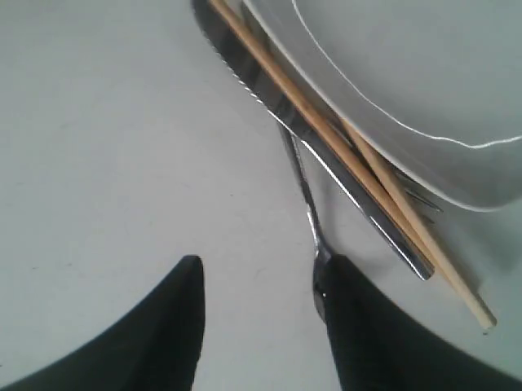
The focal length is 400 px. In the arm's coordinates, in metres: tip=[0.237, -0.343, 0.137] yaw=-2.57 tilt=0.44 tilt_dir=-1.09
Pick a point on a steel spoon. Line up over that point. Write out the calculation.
Steel spoon: pixel (306, 199)
Where the gripper would land: (254, 248)
Gap right in the image ≈ 0.030 m
Gap up in the image ≈ 0.027 m
Image right, in the arm's axes = (cos(yaw), sin(yaw)) = (cos(-2.57), sin(-2.57)) = (-0.841, -0.541)
Image up, in the arm's axes = (-sin(yaw), cos(yaw)) = (0.541, -0.841)
Move = gap right × image right + gap up × image up = 0.030 × (-0.841, -0.541) + 0.027 × (0.541, -0.841) = (-0.011, -0.039) m
Target = tip + move = (0.237, -0.343) + (-0.011, -0.039) = (0.226, -0.382) m
Distance to move = √((-0.011)² + (-0.039)²) = 0.041 m
Lined up to begin with (within 0.02 m)? 0.041 ≥ 0.02, so no
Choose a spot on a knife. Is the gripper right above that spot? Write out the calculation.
Knife: pixel (326, 155)
Where the gripper would land: (254, 248)
Gap right in the image ≈ 0.041 m
Gap up in the image ≈ 0.053 m
Image right, in the arm's axes = (cos(yaw), sin(yaw)) = (cos(-2.57), sin(-2.57)) = (-0.841, -0.541)
Image up, in the arm's axes = (-sin(yaw), cos(yaw)) = (0.541, -0.841)
Move = gap right × image right + gap up × image up = 0.041 × (-0.841, -0.541) + 0.053 × (0.541, -0.841) = (-0.006, -0.067) m
Target = tip + move = (0.237, -0.343) + (-0.006, -0.067) = (0.231, -0.410) m
Distance to move = √((-0.006)² + (-0.067)²) = 0.067 m
Lined up (within 0.02 m)? 0.067 ≥ 0.02, so no
